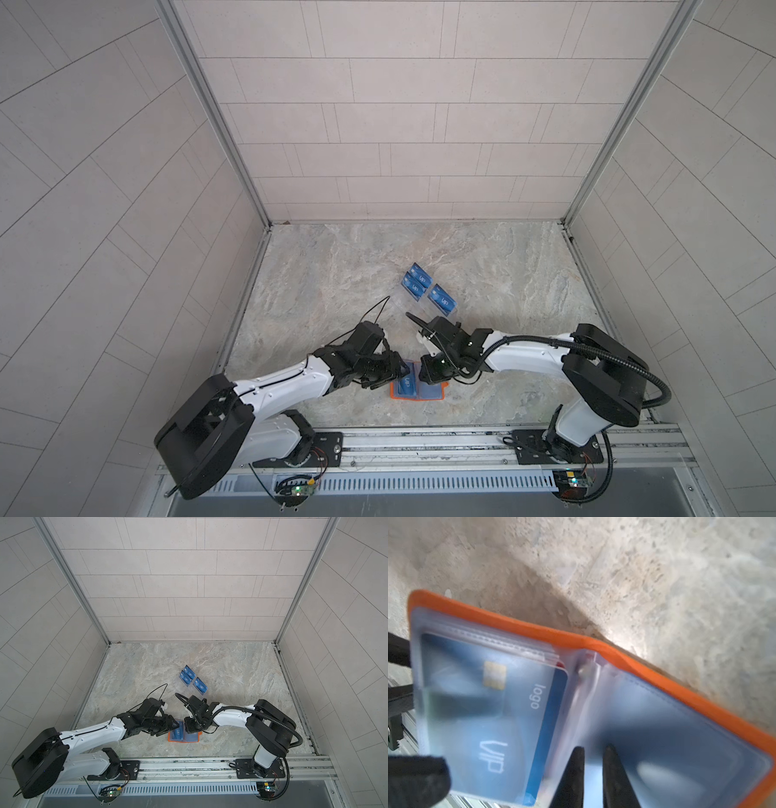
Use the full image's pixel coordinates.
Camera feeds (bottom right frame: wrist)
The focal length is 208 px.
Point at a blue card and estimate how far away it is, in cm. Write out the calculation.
Pixel: (483, 721)
Opposite edges: (416, 705), (550, 740)
Size in pixels = √((550 − 416)² + (740 − 705)²) = 138 px
Actual size ≈ 5.8 cm
Distance from the camera = focal length × actual size ÷ size in pixels = 208 × 5.8 ÷ 138 = 8.7 cm
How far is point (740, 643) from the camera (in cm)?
6.5
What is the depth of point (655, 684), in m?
0.08
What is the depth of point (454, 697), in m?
0.09
